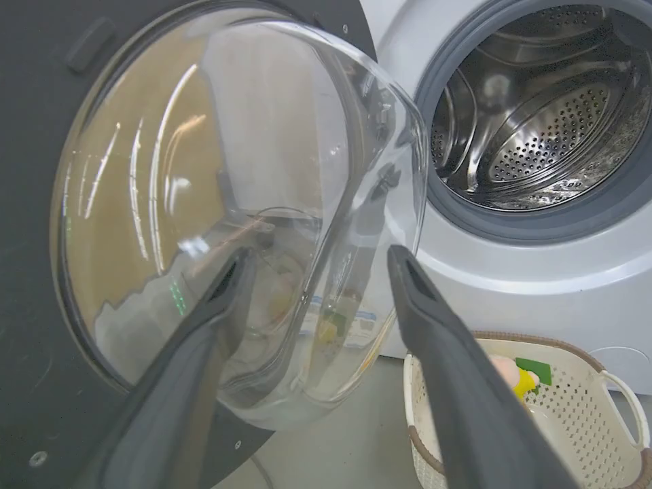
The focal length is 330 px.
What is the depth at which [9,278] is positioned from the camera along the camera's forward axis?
137mm

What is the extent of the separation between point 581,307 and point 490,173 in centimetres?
41.3

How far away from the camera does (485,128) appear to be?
2.478ft

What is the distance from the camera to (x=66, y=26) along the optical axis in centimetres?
13.2

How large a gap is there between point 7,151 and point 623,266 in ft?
2.16

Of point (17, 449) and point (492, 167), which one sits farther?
point (492, 167)

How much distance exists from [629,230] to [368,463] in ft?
1.75

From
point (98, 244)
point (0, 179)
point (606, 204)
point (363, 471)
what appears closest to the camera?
point (0, 179)

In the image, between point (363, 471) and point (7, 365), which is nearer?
point (7, 365)

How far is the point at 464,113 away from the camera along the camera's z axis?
75.1 centimetres

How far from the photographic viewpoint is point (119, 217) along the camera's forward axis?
163 mm

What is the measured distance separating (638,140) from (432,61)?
295mm

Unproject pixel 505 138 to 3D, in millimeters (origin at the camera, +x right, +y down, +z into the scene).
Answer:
(419, -247, 755)

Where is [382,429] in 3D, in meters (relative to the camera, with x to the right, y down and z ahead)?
(0.101, 0.332, 0.597)

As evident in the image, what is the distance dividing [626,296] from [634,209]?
5.37 inches

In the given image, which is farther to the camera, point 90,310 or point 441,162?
point 441,162

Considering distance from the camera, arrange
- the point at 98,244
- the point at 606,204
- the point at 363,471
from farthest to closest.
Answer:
the point at 363,471
the point at 606,204
the point at 98,244

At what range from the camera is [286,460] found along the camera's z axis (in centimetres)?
56.6

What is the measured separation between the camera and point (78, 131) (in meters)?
0.15

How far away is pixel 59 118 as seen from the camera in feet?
0.46

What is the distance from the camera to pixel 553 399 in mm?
558

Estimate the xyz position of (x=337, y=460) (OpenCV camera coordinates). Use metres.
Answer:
(0.020, 0.364, 0.559)

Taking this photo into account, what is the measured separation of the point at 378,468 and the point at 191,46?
62.1 centimetres
